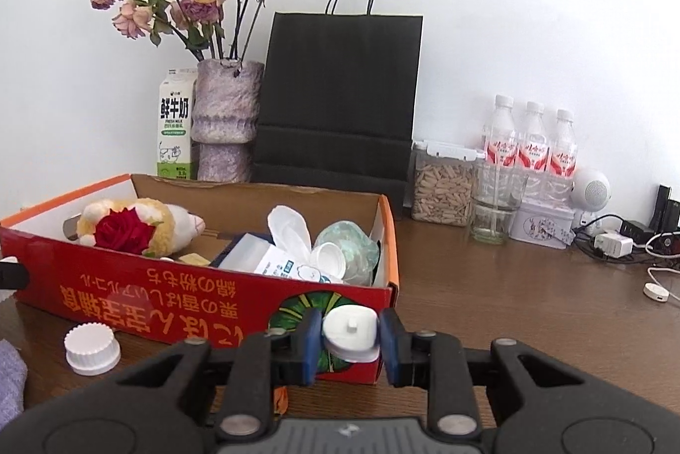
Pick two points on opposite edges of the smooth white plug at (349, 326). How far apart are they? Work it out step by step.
Physical span ~ 2.1 cm
Edge pixels: (348, 304), (352, 363)
Span in pixels = sqrt((352 - 348)**2 + (363 - 304)**2) = 59 px
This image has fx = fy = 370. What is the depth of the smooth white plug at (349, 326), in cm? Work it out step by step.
Distance = focal length * physical span / span in pixels = 370 * 2.1 / 59 = 13.2 cm
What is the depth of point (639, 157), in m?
0.578
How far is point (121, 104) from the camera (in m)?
0.733
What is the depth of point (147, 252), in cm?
28.8
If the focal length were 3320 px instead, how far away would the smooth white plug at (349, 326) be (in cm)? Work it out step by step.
Distance = focal length * physical span / span in pixels = 3320 * 2.1 / 59 = 118.2 cm
